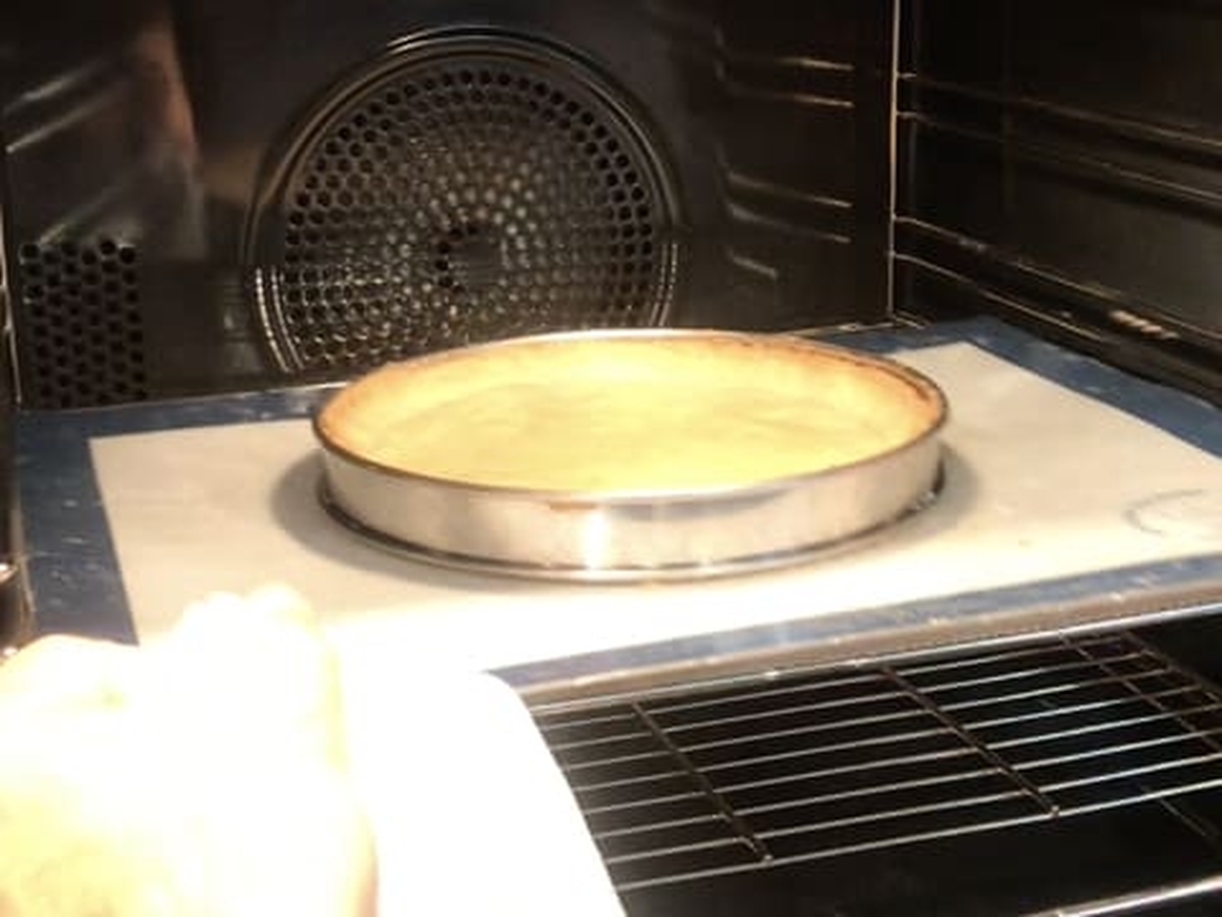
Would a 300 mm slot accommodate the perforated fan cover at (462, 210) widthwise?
Yes
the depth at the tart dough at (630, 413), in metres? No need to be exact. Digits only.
1.10
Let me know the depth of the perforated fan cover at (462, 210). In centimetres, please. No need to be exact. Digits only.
124
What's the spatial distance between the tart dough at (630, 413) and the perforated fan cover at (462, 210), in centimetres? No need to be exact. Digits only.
18
